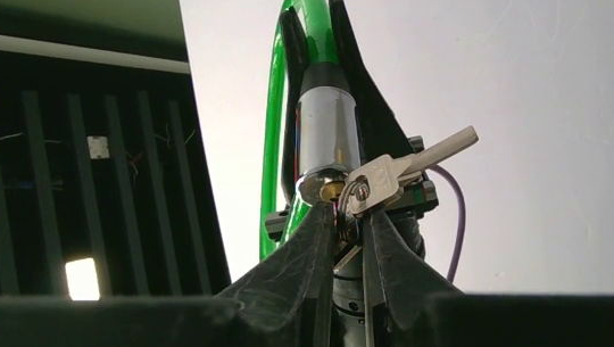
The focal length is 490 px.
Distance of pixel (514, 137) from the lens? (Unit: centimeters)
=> It's 61.2 cm away.
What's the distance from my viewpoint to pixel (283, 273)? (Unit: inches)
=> Roughly 3.7 in from the viewpoint.
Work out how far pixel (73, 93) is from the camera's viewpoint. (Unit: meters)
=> About 1.931 m from the camera.
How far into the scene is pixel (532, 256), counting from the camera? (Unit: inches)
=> It's roughly 23.9 in from the lens.
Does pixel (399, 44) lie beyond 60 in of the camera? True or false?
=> False
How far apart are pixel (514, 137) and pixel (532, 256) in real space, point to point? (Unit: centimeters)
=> approx 15.6 cm
